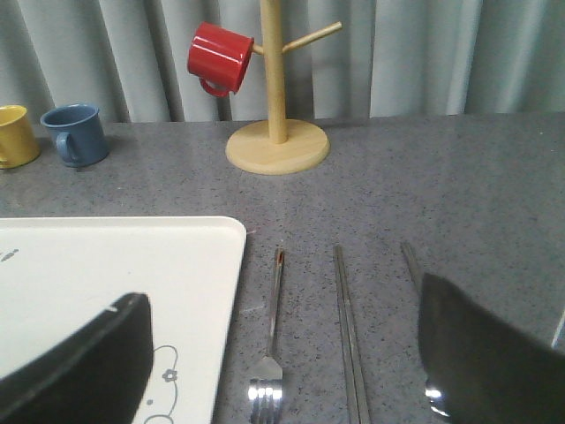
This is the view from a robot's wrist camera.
Q: How much deeper does pixel x=506, y=30 sit in the image than pixel x=399, y=379, in inches?
A: 12.1 inches
Q: How do pixel x=549, y=17 and pixel x=19, y=400 compare, which is closer to the camera?
A: Pixel x=19, y=400
Q: Check: pixel x=296, y=138 nearer than 50 inches to camera?
A: Yes
Q: Along the viewing direction, how far away is pixel x=411, y=101, in inches?
A: 27.0 inches
Q: How far is pixel x=21, y=337 from where the picture was taken, in inches?
A: 14.7 inches
